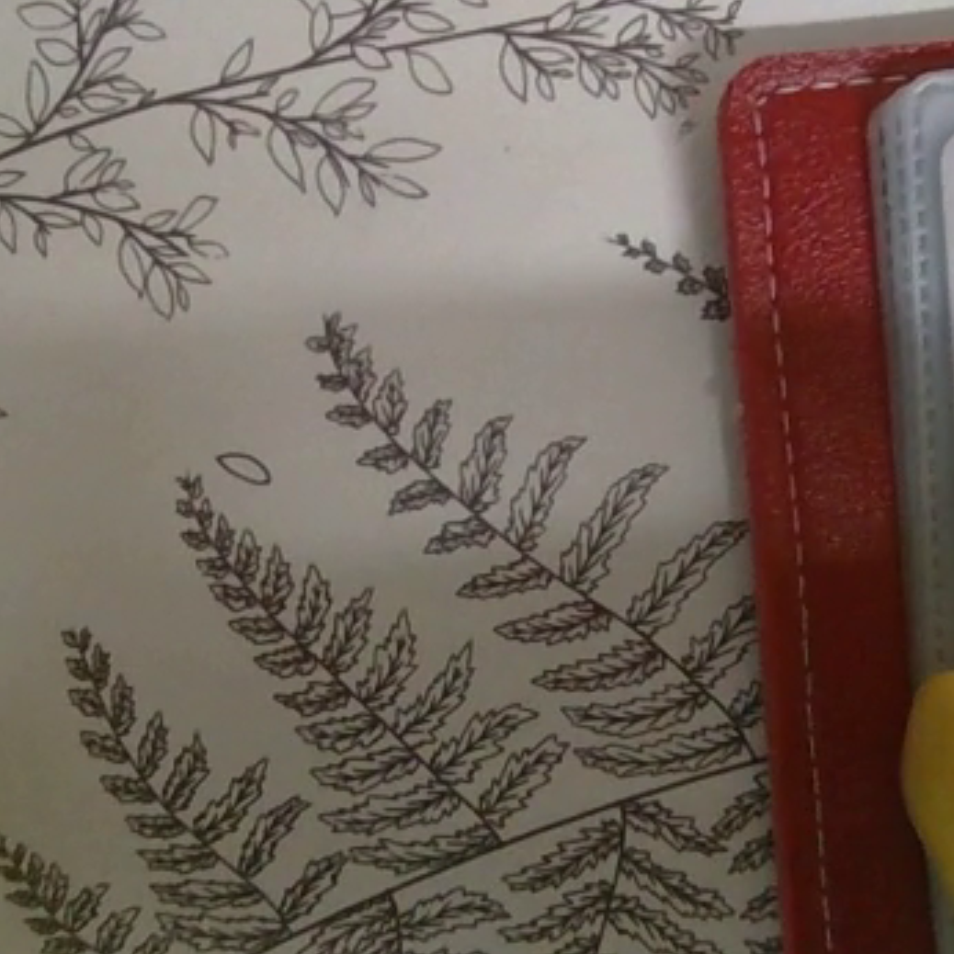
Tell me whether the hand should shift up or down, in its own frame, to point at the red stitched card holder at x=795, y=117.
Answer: Up
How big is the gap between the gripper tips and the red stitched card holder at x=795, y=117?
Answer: Approx. 6 centimetres
